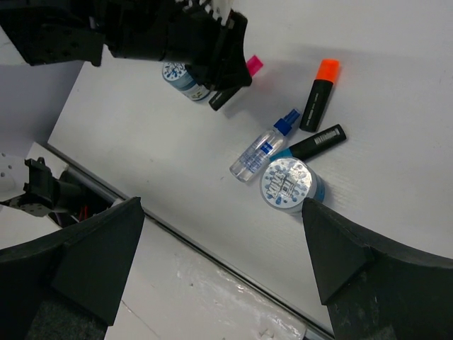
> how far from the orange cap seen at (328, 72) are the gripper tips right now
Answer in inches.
12.2 in in a straight line.
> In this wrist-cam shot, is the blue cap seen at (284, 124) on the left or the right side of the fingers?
Right, no doubt.
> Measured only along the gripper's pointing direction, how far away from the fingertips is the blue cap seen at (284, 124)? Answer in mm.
Approx. 215 mm.
